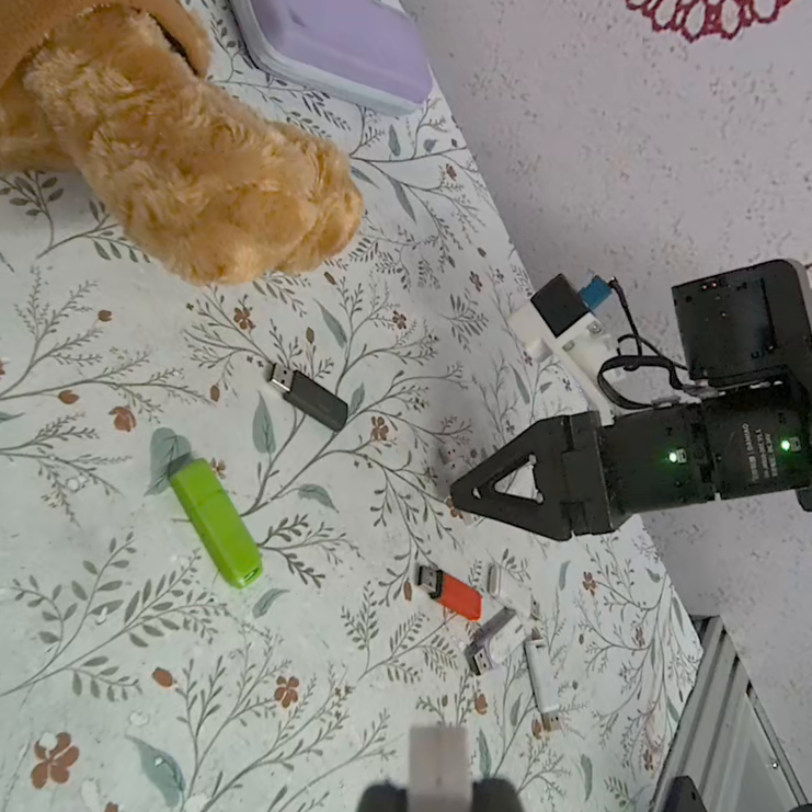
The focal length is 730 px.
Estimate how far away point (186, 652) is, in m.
0.320
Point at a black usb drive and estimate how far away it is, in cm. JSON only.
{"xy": [299, 388], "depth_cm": 42.0}
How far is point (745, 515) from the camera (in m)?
0.758
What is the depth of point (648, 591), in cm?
68.6
